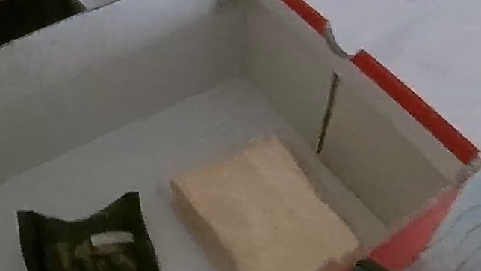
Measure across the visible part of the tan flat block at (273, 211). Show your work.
Actual size ≈ 7.6 cm
Edges: (213, 257), (311, 184)
Size in pixels = √((311 - 213)² + (257 - 184)²) = 122 px
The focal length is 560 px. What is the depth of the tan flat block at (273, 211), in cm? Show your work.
Distance = focal length · actual size / size in pixels = 560 · 7.6 / 122 = 34.9 cm
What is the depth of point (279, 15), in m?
0.356
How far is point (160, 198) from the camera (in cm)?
37.2
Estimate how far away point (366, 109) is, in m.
0.312
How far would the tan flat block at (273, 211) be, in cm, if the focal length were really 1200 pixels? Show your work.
Distance = focal length · actual size / size in pixels = 1200 · 7.6 / 122 = 74.8 cm
